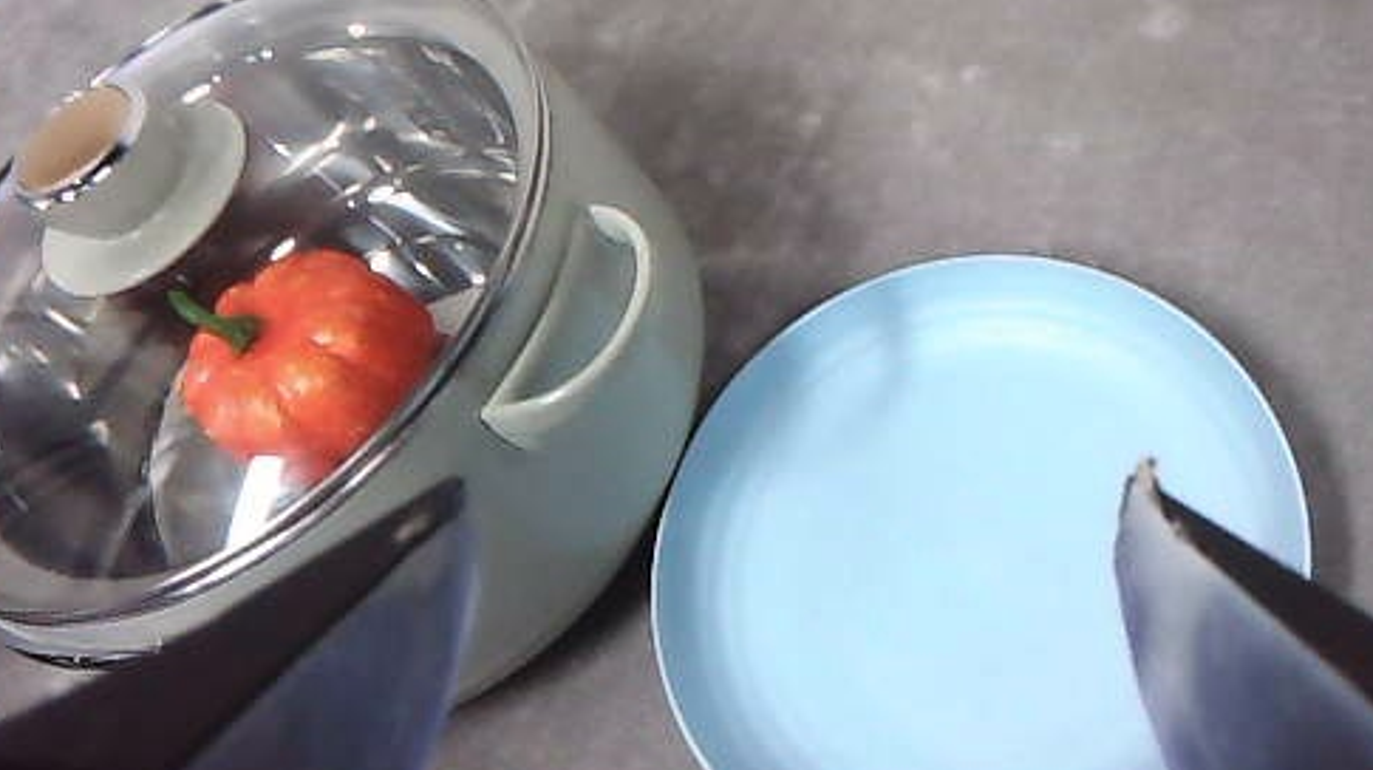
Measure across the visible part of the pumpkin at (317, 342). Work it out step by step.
Actual size ≈ 7.3 cm
Edges: (220, 449), (379, 276)
Size in the image = √((379 − 220)² + (449 − 276)²) = 235 px
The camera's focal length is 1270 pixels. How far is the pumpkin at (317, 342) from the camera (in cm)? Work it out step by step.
Distance from the camera = focal length × actual size ÷ size in the image = 1270 × 7.3 ÷ 235 = 39.5 cm
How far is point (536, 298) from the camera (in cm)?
35.8
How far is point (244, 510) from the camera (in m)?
0.41
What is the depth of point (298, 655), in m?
0.09
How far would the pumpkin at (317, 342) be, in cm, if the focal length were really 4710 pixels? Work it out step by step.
Distance from the camera = focal length × actual size ÷ size in the image = 4710 × 7.3 ÷ 235 = 146.3 cm
